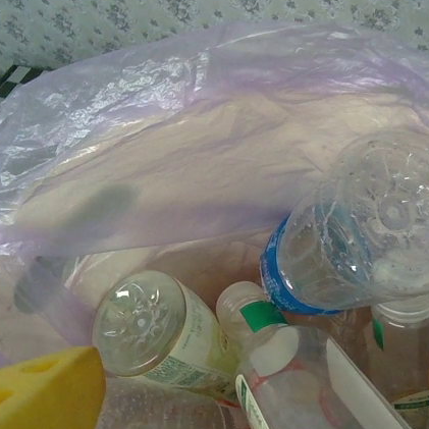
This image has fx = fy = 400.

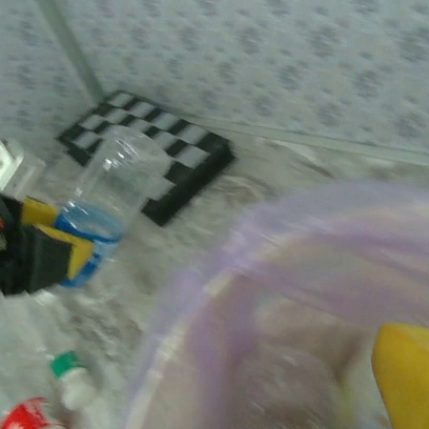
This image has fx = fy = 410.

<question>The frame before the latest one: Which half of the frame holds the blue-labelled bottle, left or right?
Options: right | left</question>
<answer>right</answer>
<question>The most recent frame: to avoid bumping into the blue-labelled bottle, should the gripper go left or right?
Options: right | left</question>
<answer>right</answer>
